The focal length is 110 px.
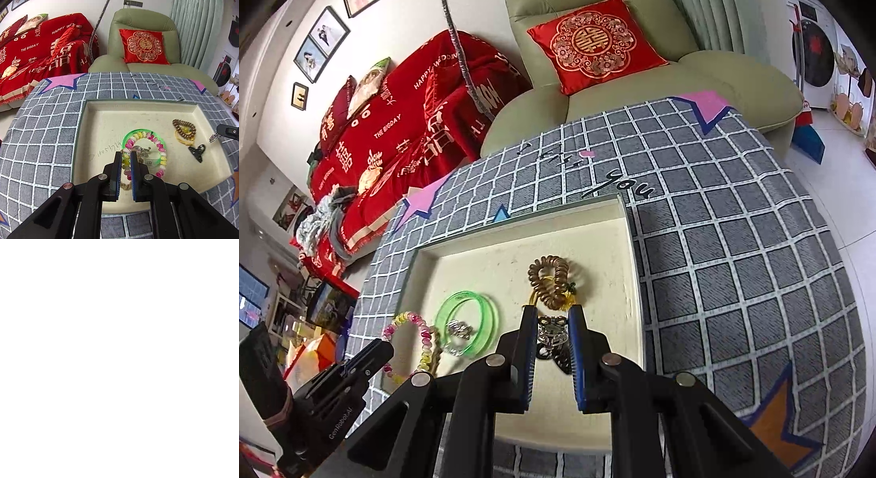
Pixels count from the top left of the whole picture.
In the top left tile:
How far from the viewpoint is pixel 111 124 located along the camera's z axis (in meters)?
0.236

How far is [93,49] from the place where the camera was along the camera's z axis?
1.079 m

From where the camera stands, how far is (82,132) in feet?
0.650

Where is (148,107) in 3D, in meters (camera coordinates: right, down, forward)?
(0.069, -0.029, 0.261)

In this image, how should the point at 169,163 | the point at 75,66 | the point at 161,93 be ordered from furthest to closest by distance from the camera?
the point at 75,66 > the point at 161,93 > the point at 169,163

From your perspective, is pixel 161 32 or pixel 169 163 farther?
pixel 161 32

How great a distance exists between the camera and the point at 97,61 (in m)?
0.658

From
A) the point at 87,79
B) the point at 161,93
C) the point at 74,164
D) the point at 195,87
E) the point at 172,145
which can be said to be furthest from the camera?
the point at 195,87

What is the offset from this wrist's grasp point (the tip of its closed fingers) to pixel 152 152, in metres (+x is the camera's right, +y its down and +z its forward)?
(0.043, 0.008, 0.035)

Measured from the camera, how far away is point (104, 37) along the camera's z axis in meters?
1.179

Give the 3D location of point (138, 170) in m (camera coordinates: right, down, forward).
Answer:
(0.014, 0.040, 0.082)

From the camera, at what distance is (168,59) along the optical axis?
94.9cm

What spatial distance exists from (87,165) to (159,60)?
3.217 ft

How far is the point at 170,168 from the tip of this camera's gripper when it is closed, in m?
0.101

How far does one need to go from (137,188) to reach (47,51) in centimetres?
154.7

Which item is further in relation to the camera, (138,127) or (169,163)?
(138,127)

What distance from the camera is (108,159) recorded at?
0.181 meters

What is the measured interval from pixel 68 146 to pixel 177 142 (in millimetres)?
217

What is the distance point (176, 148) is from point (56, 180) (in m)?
0.229

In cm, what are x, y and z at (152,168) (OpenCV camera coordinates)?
(4.9, 7.2, 15.3)

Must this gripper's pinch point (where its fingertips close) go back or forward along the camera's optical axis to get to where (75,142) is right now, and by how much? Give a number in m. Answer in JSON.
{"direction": "forward", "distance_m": 0.035}

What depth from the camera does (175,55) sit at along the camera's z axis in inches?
38.40

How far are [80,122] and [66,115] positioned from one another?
0.081m

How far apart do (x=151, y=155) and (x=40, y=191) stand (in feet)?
0.657

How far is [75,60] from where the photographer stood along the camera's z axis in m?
0.663

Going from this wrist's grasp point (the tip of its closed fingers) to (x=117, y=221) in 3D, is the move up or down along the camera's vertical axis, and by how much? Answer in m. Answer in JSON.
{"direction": "down", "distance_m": 0.103}

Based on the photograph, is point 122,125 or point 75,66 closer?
point 122,125
